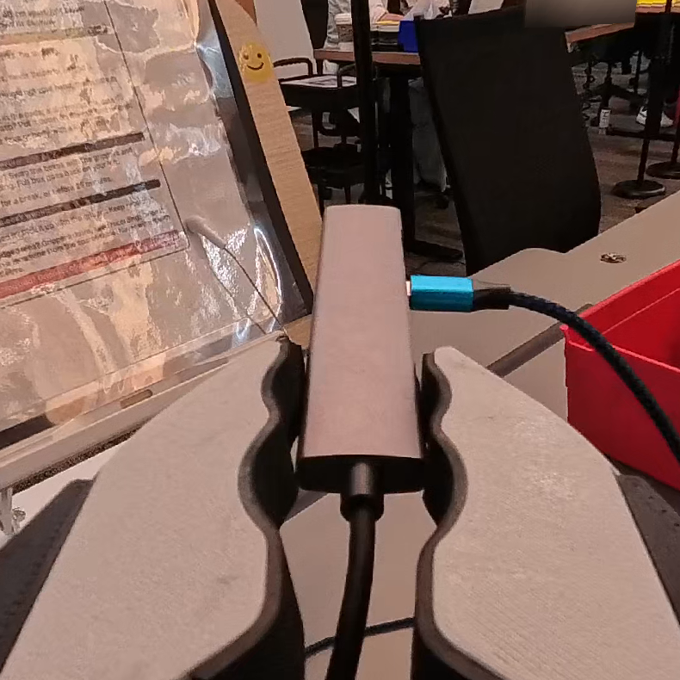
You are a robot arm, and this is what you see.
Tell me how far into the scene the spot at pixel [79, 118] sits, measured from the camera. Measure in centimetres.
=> About 39.4 centimetres.
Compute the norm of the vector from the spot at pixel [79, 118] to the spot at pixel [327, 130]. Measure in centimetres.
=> Around 287.5 centimetres.
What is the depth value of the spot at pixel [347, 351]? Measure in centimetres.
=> The camera is 13.3 centimetres from the spot at pixel [347, 351].
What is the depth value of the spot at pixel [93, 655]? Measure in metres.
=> It's roughly 0.069 metres from the lens.
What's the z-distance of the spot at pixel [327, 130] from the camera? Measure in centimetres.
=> About 315.8 centimetres.
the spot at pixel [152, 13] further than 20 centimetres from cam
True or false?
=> True
